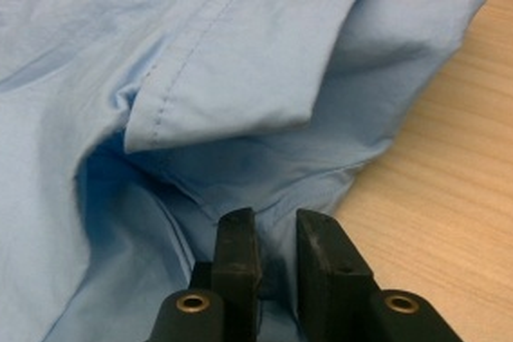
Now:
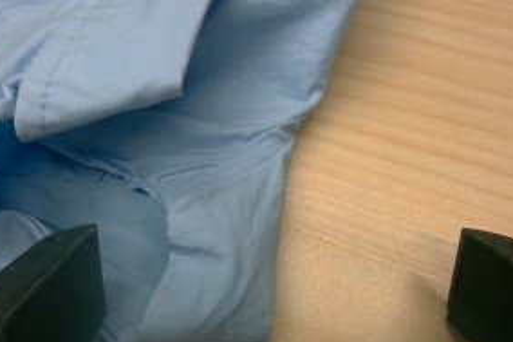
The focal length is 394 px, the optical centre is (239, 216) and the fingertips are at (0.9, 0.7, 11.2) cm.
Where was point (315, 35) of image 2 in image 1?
[397, 86]
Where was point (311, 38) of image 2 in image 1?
[392, 89]
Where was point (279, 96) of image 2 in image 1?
[349, 138]
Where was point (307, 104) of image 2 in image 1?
[375, 151]
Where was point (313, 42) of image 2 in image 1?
[393, 93]
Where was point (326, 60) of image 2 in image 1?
[402, 111]
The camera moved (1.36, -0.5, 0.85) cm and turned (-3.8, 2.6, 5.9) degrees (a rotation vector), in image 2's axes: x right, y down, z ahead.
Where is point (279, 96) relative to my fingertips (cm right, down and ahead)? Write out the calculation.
Match in image 1: (349, 138)
Lens distortion: small
Corrected for the turn = (349, 138) rotated by (3.8, -2.6, -5.9) degrees = (322, 101)
Parallax in x = 322 − 279 = 43 px
Pixels from centre = 322 − 239 = 83 px
Depth = (focal length × move right − pixels from centre × move ahead) ÷ parallax = (394 × 1.36 − 83 × 0.85) ÷ 43 = (535.84 − 70.55) ÷ 43 = 465.29 ÷ 43 = 10.8 cm
Right of the camera = (x − centre x) × depth ÷ focal length = (279 − 239) × 10.8 ÷ 394 = 1.1 cm
Down from the camera = (y − centre y) × depth ÷ focal length = (96 − 216) × 10.8 ÷ 394 = -3.3 cm
From the fingertips = (right, down, depth) − fingertips = (1.1, -3.3, 10.8) − (0.9, 0.7, 11.2) = (0.2, -4.0, -0.4) cm
Would the fingertips close on that exact spot? no
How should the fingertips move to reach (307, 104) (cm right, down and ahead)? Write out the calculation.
Match in image 1: (375, 151)
Lens distortion: small
Corrected for the turn = (375, 151) rotated by (3.8, -2.6, -5.9) degrees = (348, 112)
Parallax in x = 348 − 307 = 41 px
Pixels from centre = 348 − 239 = 109 px
Depth = (focal length × move right − pixels from centre × move ahead) ÷ parallax = (394 × 1.36 − 109 × 0.85) ÷ 41 = (535.84 − 92.65) ÷ 41 = 443.19 ÷ 41 = 10.8 cm
Right of the camera = (x − centre x) × depth ÷ focal length = (307 − 239) × 10.8 ÷ 394 = 1.9 cm
Down from the camera = (y − centre y) × depth ÷ focal length = (104 − 216) × 10.8 ÷ 394 = -3.1 cm
From the fingertips = (right, down, depth) − fingertips = (1.9, -3.1, 10.8) − (0.9, 0.7, 11.2) = (1.0, -3.8, -0.4) cm
Would the fingertips close on that exact spot? no
